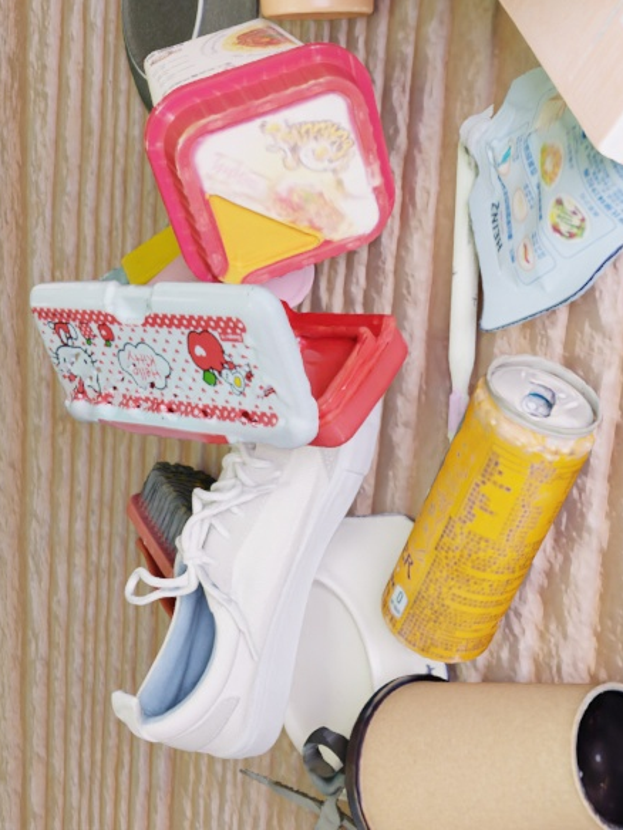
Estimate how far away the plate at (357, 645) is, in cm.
72.3
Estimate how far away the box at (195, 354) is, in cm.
65.6
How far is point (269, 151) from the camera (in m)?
0.629
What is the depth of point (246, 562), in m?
0.649
